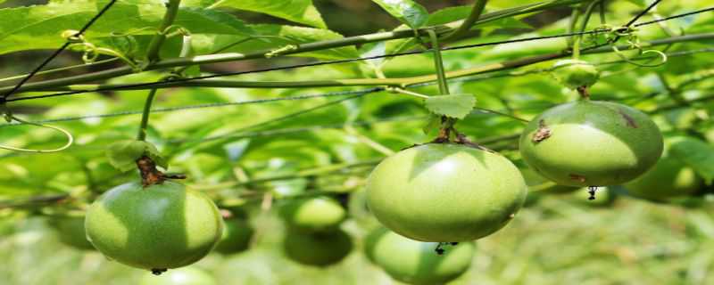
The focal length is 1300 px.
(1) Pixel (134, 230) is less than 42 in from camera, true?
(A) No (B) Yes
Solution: (B) Yes
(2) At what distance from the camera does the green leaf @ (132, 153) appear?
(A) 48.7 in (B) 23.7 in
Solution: (B) 23.7 in
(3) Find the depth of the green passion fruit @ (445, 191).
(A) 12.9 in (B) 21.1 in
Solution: (B) 21.1 in
